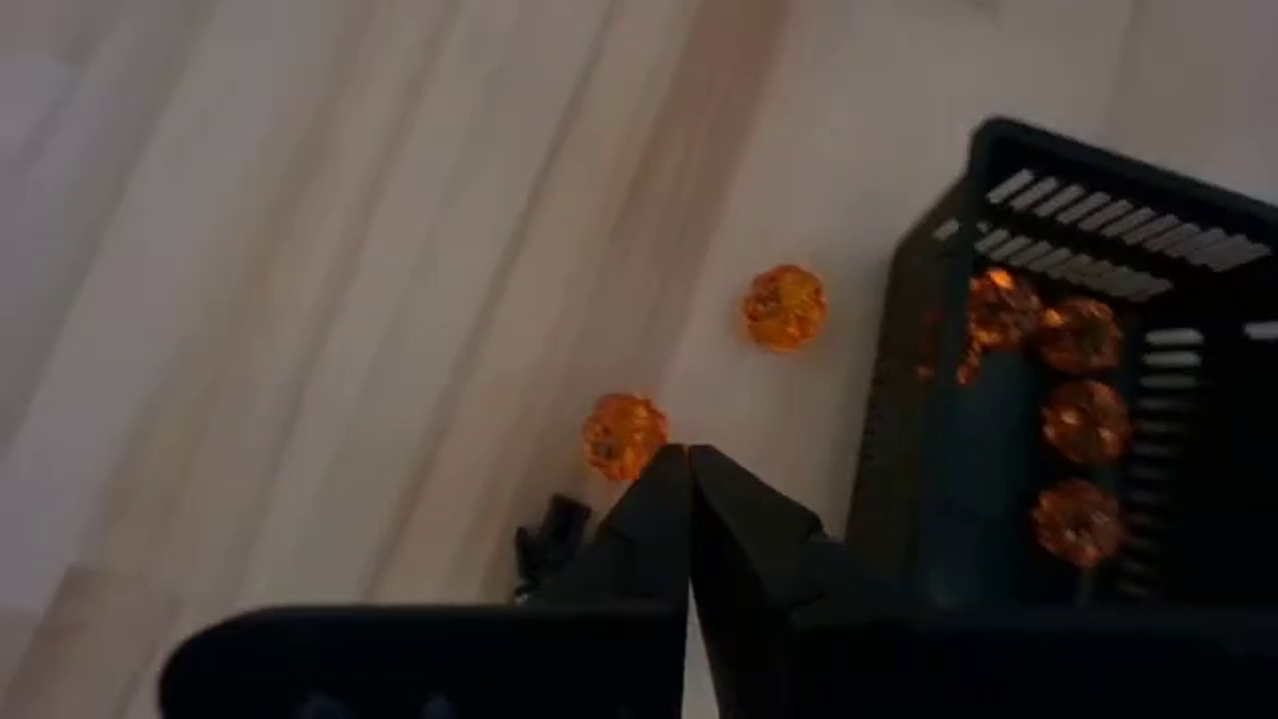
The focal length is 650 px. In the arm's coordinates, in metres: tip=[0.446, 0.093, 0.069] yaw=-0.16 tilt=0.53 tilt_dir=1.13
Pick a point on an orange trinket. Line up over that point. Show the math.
Orange trinket: at (624, 434)
Going straight down, the gripper lands at: (643, 476)
Error right in the image ~ -0.007 m
Error up in the image ~ 0.010 m
Image right, in the arm's axes = (cos(yaw), sin(yaw)) = (cos(-0.16), sin(-0.16)) = (0.987, -0.159)
Image up, in the arm's axes = (-sin(yaw), cos(yaw)) = (0.159, 0.987)
Move = error right * image right + error up * image up = -0.007 * (0.987, -0.159) + 0.010 * (0.159, 0.987) = (-0.005, 0.011) m
Goal = tip + move = (0.446, 0.093) + (-0.005, 0.011) = (0.441, 0.104) m
Length of the move = sqrt((-0.005)**2 + 0.011**2) = 0.012 m
Lined up already (within 0.02 m)? 0.012 < 0.02, so yes
